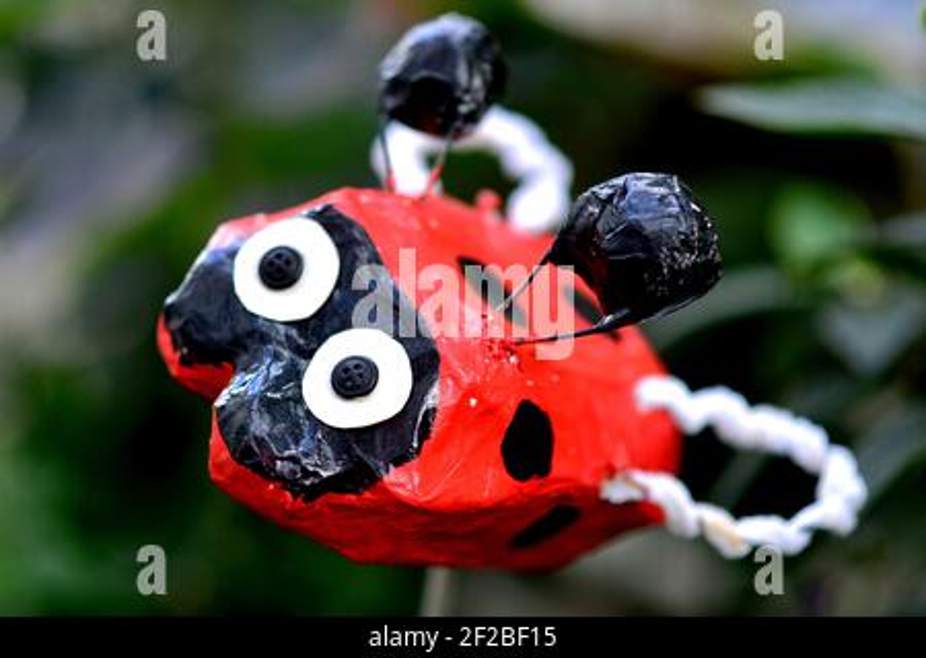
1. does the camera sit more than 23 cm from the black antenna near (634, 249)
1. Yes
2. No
1
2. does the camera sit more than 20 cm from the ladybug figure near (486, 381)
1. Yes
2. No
1
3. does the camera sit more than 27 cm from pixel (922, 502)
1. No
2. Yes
2
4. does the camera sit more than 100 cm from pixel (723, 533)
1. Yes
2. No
2
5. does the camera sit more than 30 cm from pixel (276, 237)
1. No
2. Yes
2
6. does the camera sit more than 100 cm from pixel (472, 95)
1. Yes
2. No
2
